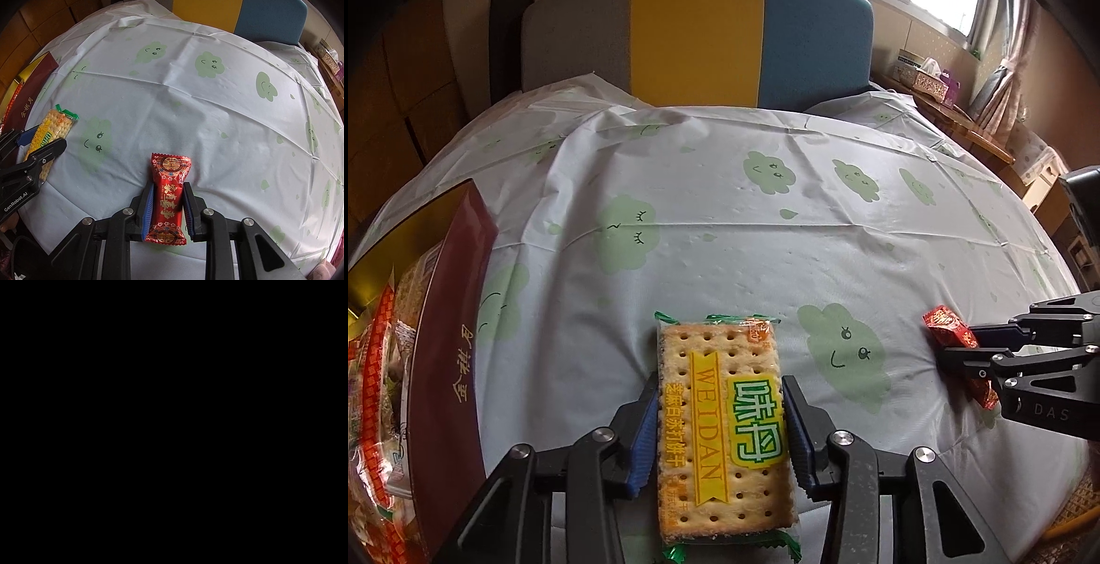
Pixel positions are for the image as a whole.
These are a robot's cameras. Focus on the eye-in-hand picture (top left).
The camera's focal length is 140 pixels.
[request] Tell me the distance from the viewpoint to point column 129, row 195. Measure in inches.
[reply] roughly 4.5 inches
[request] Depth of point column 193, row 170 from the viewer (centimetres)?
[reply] roughly 12.5 centimetres
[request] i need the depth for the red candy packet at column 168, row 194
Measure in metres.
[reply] roughly 0.100 metres
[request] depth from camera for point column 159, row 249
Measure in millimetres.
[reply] roughly 96 millimetres
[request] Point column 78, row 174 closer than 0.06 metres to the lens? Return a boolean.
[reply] false
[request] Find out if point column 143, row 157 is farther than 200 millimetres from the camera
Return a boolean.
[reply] false
